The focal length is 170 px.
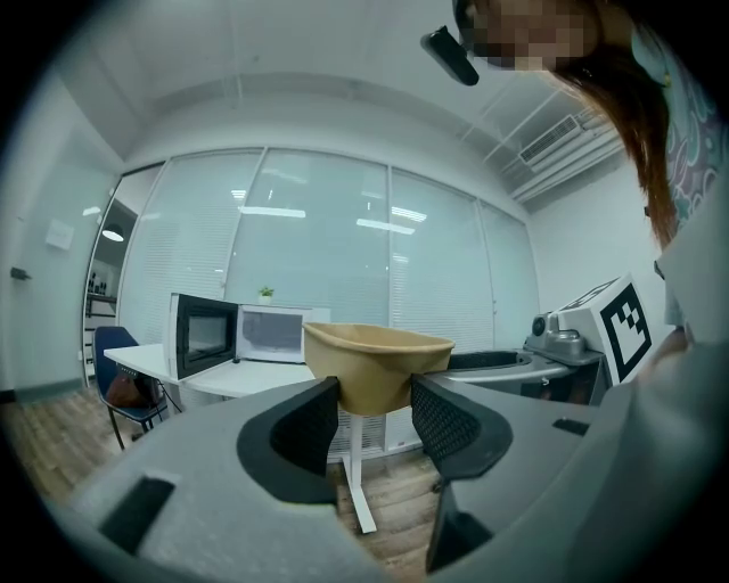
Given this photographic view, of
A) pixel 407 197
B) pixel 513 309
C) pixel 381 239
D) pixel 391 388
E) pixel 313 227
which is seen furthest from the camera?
pixel 513 309

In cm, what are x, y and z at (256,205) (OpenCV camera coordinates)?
(-78.8, -60.1, 100.0)

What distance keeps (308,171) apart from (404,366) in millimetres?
1515

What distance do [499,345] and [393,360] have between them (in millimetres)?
1834

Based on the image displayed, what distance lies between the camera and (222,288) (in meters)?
0.87

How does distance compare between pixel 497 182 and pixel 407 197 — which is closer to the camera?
pixel 407 197

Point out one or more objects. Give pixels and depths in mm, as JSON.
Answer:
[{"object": "microwave", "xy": [232, 334], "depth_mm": 593}]

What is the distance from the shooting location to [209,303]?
0.44 m

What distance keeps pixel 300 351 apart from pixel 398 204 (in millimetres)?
1259

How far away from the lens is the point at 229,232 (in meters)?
0.92

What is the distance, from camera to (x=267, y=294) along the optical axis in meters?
0.73

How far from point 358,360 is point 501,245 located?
7.162 ft

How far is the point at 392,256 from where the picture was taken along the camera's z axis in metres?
1.21

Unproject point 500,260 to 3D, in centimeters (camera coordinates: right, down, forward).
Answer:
(138.7, -33.5, 156.2)

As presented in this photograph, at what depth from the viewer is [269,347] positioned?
70.3cm

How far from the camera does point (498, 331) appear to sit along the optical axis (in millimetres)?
1401

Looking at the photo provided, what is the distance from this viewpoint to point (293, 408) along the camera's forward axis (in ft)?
0.23

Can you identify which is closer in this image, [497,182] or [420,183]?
[420,183]
